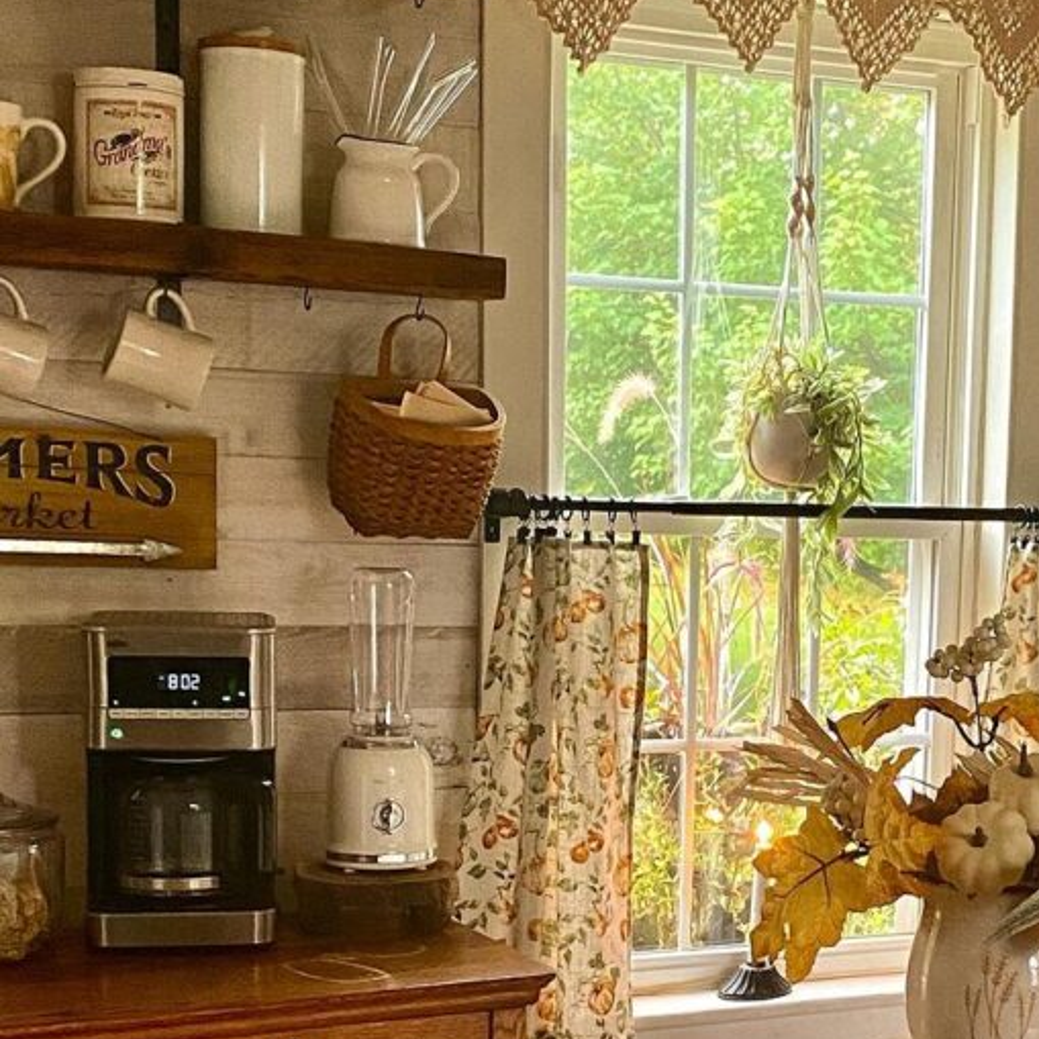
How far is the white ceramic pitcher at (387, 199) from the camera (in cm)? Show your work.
Edge pixels: (332, 192), (458, 192)
True span ~ 16.8 cm
Apparent span = 458 - 332 = 126 px
Focal length ~ 2400 px
Distance = focal length * true span / apparent span = 2400 * 16.8 / 126 = 320.0 cm
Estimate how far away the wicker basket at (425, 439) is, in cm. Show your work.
Edge pixels: (414, 309), (414, 541)
True span ~ 31.0 cm
Apparent span = 541 - 309 = 232 px
Distance = focal length * true span / apparent span = 2400 * 31.0 / 232 = 320.7 cm
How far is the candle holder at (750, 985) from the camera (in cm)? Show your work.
Edge pixels: (718, 988), (792, 987)
True span ~ 11.4 cm
Apparent span = sqrt((792 - 718)**2 + (988 - 987)**2) = 74 px
Distance = focal length * true span / apparent span = 2400 * 11.4 / 74 = 369.7 cm
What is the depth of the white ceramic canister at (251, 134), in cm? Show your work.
Edge pixels: (251, 33), (251, 231)
True span ~ 25.6 cm
Apparent span = 231 - 33 = 198 px
Distance = focal length * true span / apparent span = 2400 * 25.6 / 198 = 310.3 cm
